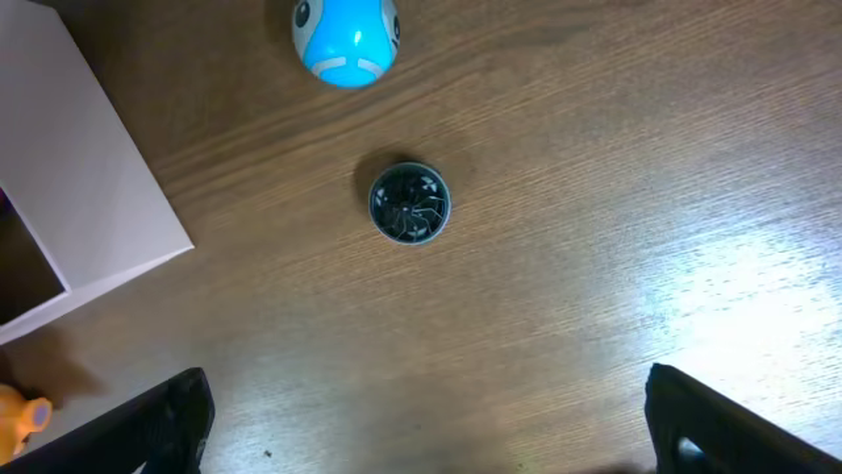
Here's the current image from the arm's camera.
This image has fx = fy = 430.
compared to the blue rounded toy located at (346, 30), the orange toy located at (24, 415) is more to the left in this shot.
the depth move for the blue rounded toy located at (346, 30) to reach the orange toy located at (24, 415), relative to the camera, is farther
